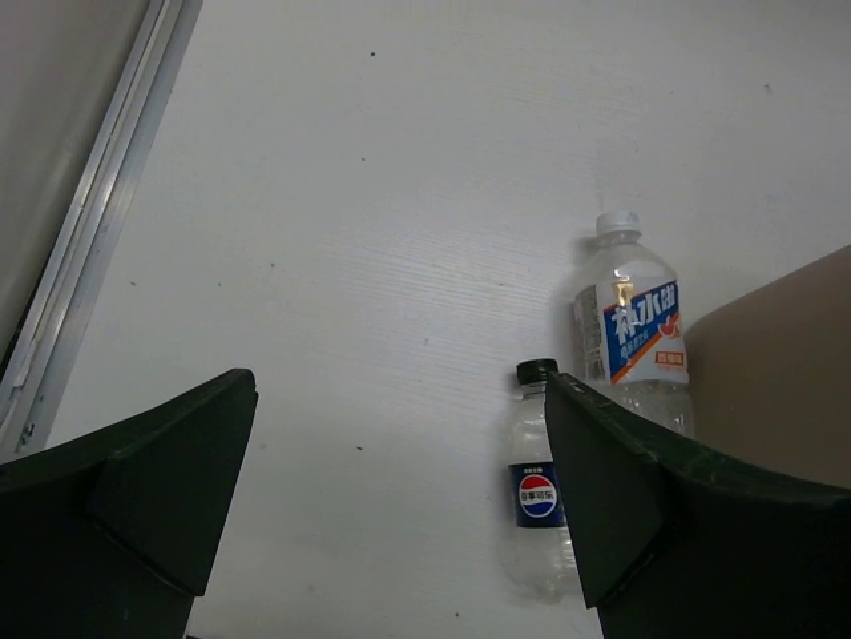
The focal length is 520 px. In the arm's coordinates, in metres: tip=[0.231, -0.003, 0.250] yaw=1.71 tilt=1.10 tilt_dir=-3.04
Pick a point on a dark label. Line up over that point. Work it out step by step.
Dark label: pixel (539, 509)
Spot straight below the gripper: (387, 417)
Gap right in the image ≈ 0.097 m
Gap up in the image ≈ -0.060 m
Image right, in the arm's axes = (cos(yaw), sin(yaw)) = (cos(1.71), sin(1.71)) = (-0.139, 0.990)
Image up, in the arm's axes = (-sin(yaw), cos(yaw)) = (-0.990, -0.139)
Move = gap right × image right + gap up × image up = 0.097 × (-0.139, 0.990) + (-0.060) × (-0.990, -0.139) = (0.046, 0.104) m
Goal = tip + move = (0.231, -0.003) + (0.046, 0.104) = (0.277, 0.101) m
Length of the move = √(0.046² + 0.104²) = 0.114 m
Lined up before the move (within 0.02 m)? 0.114 ≥ 0.02, so no
